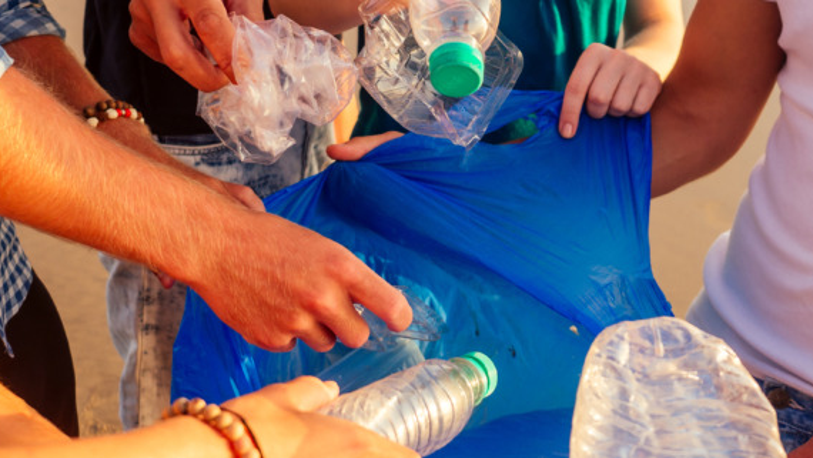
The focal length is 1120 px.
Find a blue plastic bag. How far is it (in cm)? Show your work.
Position in the image: (475, 254)
Edge pixels: (180, 336), (646, 207)
Span in the image = √((646 - 180)² + (336 - 207)²) = 484 px
Real span ≈ 36.0 cm
Depth = focal length × real span / span in the image = 1120 × 36.0 / 484 = 83.3 cm
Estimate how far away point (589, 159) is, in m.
0.87
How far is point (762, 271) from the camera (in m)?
0.82
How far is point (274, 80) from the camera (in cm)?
81.6
